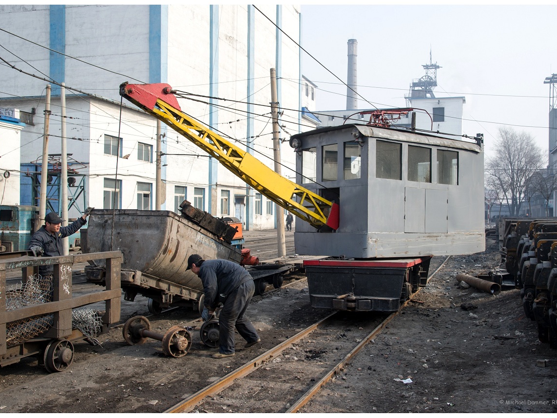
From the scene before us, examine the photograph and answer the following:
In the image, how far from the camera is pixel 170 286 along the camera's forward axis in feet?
27.5

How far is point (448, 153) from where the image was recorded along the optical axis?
10.0 m

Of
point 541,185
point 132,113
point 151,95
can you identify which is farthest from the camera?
point 541,185

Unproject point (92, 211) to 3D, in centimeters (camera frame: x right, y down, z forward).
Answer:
(-321, 5, 848)

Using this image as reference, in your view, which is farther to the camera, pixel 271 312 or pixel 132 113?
pixel 132 113

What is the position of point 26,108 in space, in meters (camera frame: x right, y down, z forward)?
(-14.84, -5.92, 29.02)

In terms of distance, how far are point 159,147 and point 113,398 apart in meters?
18.2

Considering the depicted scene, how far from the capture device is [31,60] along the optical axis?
112ft

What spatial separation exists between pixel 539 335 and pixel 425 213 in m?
3.21

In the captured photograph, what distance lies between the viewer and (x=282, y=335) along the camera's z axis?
315 inches

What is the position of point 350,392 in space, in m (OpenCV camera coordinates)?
(0.84, 2.12, 5.56)

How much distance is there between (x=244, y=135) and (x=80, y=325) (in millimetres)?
34832

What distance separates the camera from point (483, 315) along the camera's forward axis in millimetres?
9727

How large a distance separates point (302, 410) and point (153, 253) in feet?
12.8

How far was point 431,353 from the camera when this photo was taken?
23.8 ft

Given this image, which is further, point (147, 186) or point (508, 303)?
point (147, 186)

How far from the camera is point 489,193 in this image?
6472 centimetres

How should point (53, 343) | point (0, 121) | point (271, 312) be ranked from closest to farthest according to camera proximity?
point (53, 343)
point (271, 312)
point (0, 121)

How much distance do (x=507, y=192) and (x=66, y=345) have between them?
56.4m

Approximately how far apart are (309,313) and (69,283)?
16.0 feet

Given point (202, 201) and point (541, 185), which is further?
point (541, 185)

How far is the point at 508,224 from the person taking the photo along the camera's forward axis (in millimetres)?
17280

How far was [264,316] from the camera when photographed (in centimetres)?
933
